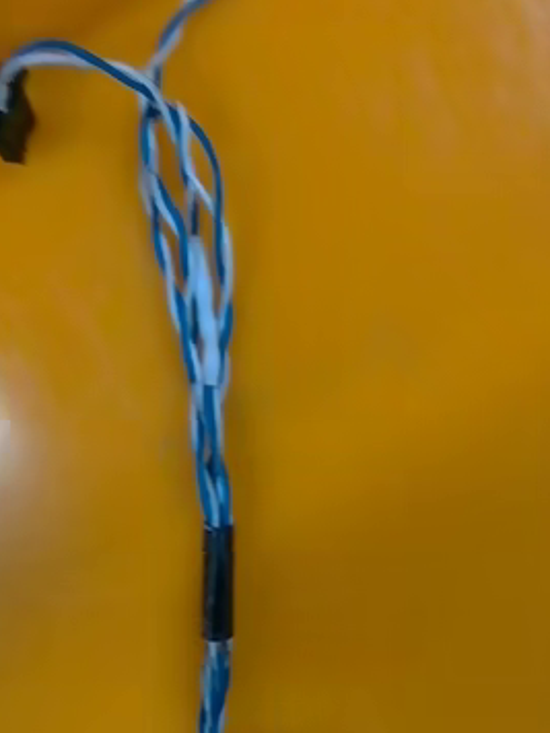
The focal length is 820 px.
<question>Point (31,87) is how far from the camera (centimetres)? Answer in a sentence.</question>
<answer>Looking through the camera, point (31,87) is about 12.7 cm away.</answer>
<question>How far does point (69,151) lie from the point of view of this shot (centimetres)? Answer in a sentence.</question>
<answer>The depth of point (69,151) is 12.8 cm.</answer>
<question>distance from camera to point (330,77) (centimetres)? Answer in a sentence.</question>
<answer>The distance between the lens and point (330,77) is 12.6 cm.</answer>
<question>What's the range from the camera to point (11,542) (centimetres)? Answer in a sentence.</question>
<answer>The range from the camera to point (11,542) is 13.5 cm.</answer>
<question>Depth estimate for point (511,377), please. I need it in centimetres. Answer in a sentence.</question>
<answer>In this image, the depth of point (511,377) is roughly 13.0 cm.</answer>
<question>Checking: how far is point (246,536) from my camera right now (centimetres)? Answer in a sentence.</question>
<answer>The depth of point (246,536) is 13.4 cm.</answer>
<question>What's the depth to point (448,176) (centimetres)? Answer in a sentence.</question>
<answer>The range from the camera to point (448,176) is 12.7 cm.</answer>
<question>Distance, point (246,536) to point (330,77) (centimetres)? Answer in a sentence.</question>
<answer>In the real scene, point (246,536) and point (330,77) are separated by 7.3 cm, point to point.</answer>
